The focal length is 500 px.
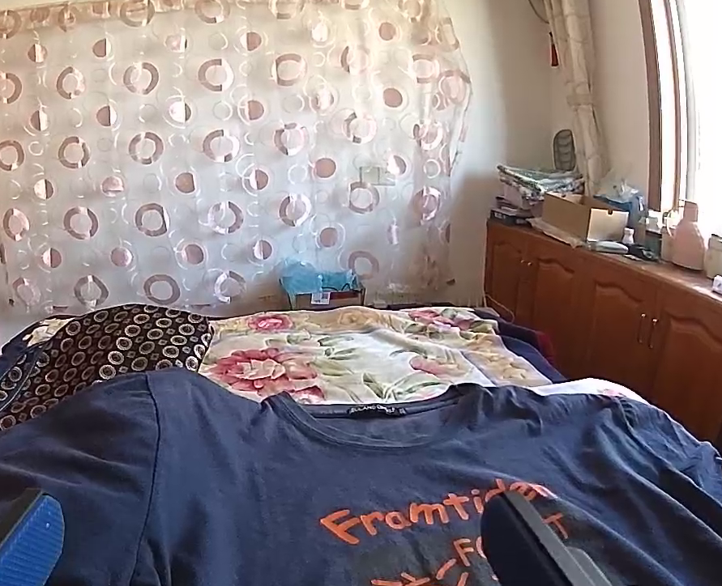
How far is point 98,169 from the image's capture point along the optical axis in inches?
72.14

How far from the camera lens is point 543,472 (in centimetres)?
39.2

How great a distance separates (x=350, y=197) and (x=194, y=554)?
6.523ft

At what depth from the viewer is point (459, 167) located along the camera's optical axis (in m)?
2.27

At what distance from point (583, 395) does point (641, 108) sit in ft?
5.96

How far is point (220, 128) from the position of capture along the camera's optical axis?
1944 mm

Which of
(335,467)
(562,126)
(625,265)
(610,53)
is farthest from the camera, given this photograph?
(562,126)

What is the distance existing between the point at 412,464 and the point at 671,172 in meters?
1.94

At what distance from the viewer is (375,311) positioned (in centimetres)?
160.2

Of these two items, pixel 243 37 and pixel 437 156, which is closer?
pixel 243 37

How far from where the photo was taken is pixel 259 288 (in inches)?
84.69

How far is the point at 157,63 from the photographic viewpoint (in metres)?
1.80

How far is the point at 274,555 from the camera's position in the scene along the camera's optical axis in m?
0.29

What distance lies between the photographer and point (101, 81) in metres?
1.74

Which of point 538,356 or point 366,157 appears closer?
point 538,356

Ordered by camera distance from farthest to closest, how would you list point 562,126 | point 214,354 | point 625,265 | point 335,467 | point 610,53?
point 562,126 → point 610,53 → point 625,265 → point 214,354 → point 335,467

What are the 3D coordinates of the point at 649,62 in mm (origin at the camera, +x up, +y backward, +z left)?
(967, -1651, -1223)

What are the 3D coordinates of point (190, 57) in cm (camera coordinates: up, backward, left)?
(100.2, -183.3, 65.8)

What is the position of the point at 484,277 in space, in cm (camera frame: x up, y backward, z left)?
(8.7, -244.2, -61.9)

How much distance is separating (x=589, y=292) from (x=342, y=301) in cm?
97.8

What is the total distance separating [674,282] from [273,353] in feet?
4.01

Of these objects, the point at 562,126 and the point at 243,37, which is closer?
the point at 243,37

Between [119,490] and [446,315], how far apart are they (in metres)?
1.41
